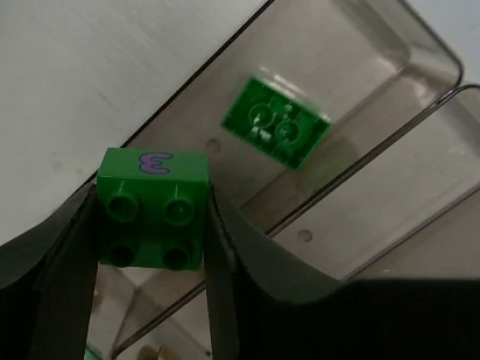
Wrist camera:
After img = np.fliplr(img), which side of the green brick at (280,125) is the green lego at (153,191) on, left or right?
Right
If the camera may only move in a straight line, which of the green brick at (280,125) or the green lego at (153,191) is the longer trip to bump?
The green brick
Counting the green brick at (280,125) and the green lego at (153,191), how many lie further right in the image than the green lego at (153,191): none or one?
One
